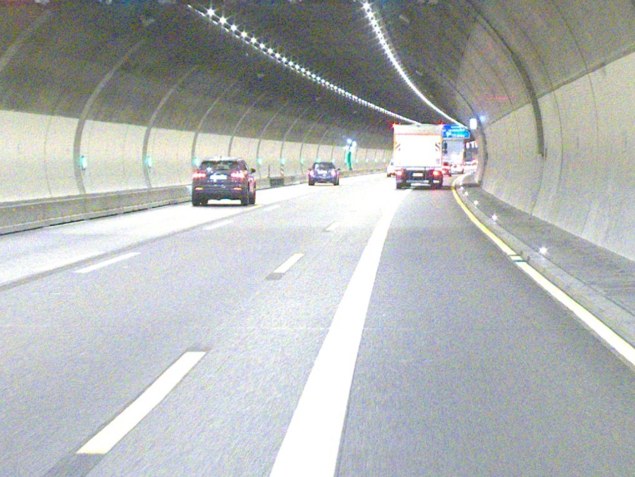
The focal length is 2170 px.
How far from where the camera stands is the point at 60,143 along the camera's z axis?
78383 millimetres

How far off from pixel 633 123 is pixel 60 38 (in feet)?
118

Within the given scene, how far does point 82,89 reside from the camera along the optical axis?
7901 centimetres

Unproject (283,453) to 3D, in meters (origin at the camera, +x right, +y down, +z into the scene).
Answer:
(-0.17, 1.09, 11.10)

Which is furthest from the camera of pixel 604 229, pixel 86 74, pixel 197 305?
pixel 86 74

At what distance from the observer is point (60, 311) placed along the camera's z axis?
2107cm

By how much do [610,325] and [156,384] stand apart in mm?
6646

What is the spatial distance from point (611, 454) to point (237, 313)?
1029 centimetres

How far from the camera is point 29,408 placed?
509 inches

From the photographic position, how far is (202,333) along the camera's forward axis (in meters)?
18.7

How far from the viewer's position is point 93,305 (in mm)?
22172

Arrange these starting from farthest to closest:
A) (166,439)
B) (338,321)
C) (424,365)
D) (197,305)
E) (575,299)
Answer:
(575,299)
(197,305)
(338,321)
(424,365)
(166,439)

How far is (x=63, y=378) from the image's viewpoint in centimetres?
1481

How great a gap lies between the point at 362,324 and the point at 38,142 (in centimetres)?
5553

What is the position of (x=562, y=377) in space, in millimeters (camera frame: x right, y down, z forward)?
(1732, 974, 15300)

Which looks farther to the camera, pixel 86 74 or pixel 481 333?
pixel 86 74

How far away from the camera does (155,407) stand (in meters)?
13.1

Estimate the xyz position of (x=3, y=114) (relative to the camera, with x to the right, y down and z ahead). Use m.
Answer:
(-9.74, -3.83, 67.62)

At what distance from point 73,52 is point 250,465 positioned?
207 feet

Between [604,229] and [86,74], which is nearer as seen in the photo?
[604,229]

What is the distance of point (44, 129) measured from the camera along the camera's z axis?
75099 mm

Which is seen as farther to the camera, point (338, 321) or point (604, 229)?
point (604, 229)

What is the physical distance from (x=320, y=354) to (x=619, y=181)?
21637 millimetres
